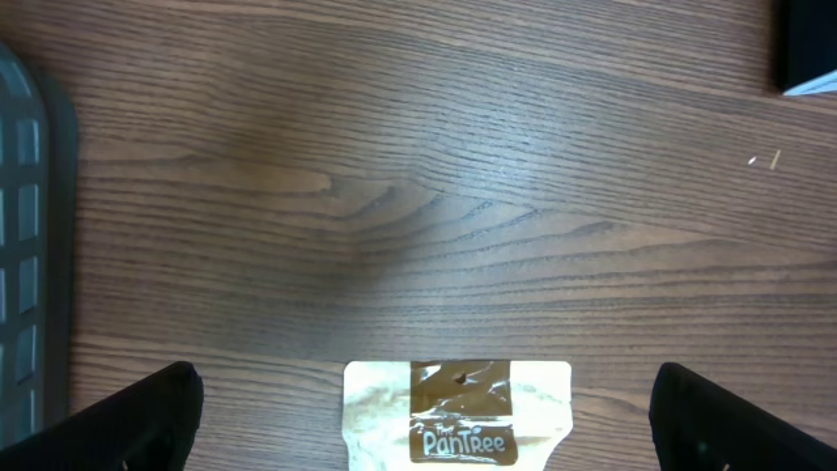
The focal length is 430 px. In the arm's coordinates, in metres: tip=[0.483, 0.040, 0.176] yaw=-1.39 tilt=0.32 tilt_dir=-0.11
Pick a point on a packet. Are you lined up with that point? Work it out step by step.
Packet: pixel (442, 416)
Spot straight below the gripper: (392, 247)
Gap right in the picture ≈ 0.032 m
Gap up in the picture ≈ -0.112 m
Picture right, in the arm's axes = (cos(yaw), sin(yaw)) = (cos(-1.39), sin(-1.39)) = (0.180, -0.984)
Picture up, in the arm's axes = (-sin(yaw), cos(yaw)) = (0.984, 0.180)
Move = gap right · picture right + gap up · picture up = 0.032 · (0.180, -0.984) + (-0.112) · (0.984, 0.180) = (-0.104, -0.052) m
New position = tip + move = (0.483, 0.040) + (-0.104, -0.052) = (0.379, -0.012) m
Distance to move = √((-0.104)² + (-0.052)²) = 0.116 m
Lined up (within 0.02 m)? 0.116 ≥ 0.02, so no
